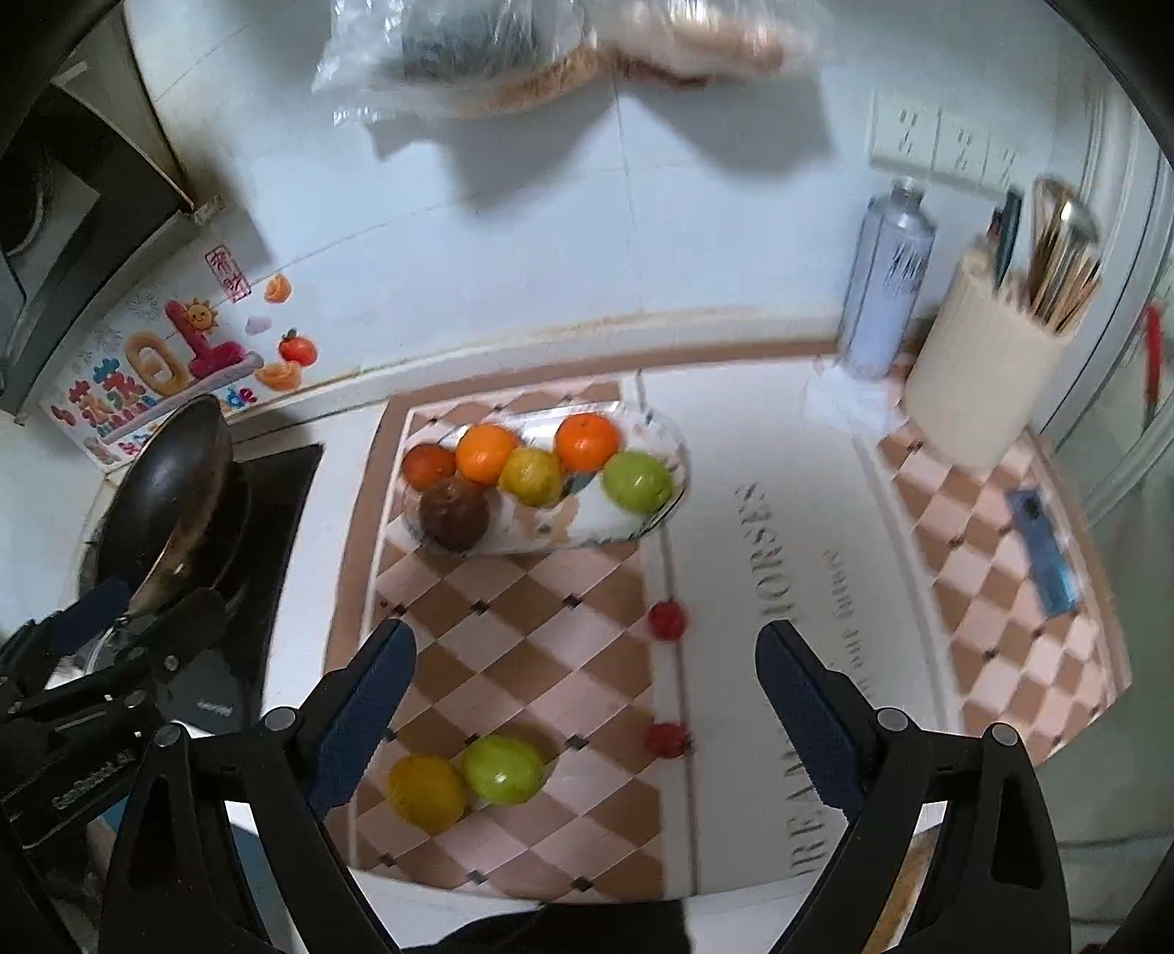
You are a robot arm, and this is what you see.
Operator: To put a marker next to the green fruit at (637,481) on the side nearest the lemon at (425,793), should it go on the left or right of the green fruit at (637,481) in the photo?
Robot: left
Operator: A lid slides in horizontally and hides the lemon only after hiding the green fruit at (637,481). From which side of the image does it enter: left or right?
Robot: right
